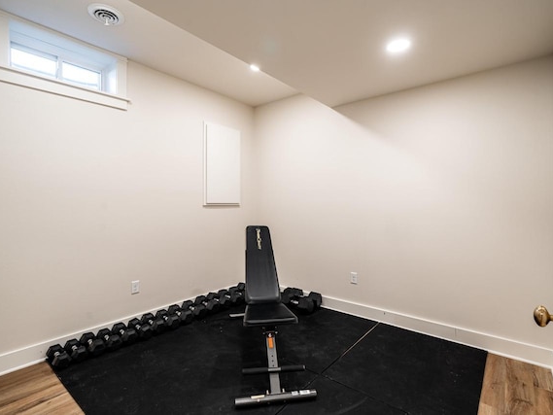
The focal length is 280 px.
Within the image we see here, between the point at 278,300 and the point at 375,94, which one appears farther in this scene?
the point at 375,94

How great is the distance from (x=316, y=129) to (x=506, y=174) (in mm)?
1935

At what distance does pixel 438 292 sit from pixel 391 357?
31.7 inches

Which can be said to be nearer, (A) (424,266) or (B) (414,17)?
(B) (414,17)

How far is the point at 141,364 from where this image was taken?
7.07 ft

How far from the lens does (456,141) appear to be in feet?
8.22

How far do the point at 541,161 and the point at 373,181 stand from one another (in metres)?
1.31

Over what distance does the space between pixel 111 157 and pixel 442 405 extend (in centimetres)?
320

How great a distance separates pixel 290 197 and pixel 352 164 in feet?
3.07

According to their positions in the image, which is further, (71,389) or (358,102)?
(358,102)

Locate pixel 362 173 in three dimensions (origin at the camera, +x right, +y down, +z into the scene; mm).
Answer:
(939, -374, 3099)

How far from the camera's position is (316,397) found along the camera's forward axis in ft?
5.84

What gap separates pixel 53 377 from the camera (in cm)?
200

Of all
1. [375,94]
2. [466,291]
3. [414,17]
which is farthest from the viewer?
[375,94]

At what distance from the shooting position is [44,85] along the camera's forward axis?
2.23 m

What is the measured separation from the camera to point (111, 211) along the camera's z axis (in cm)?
265

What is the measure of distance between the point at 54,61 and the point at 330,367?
3405mm

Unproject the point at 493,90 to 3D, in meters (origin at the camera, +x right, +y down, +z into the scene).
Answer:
(1.80, -0.97, 2.35)

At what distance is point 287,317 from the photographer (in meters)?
2.01

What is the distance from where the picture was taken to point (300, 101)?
142 inches

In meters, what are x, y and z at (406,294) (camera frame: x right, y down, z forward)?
(1.30, 0.87, 2.81)

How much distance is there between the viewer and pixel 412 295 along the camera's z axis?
2773 mm

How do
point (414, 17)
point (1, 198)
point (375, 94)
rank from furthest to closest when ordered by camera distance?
1. point (375, 94)
2. point (1, 198)
3. point (414, 17)
